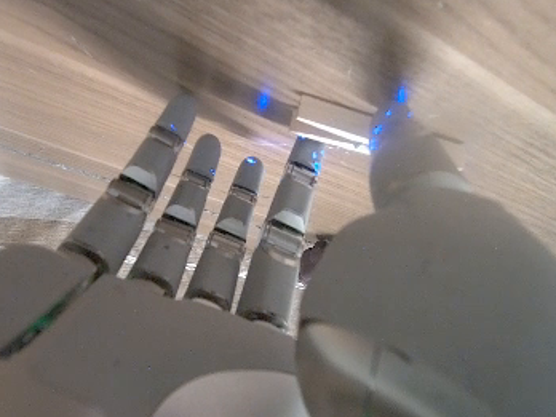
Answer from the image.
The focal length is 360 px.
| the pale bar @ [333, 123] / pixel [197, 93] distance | 63 millimeters |
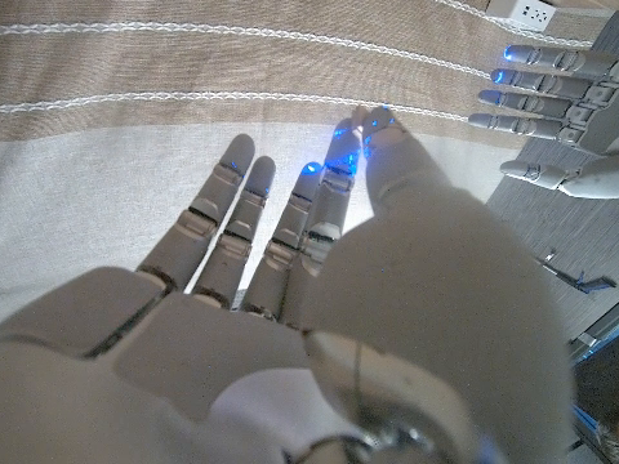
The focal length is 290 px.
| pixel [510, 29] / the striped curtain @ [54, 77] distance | 1017 millimeters |
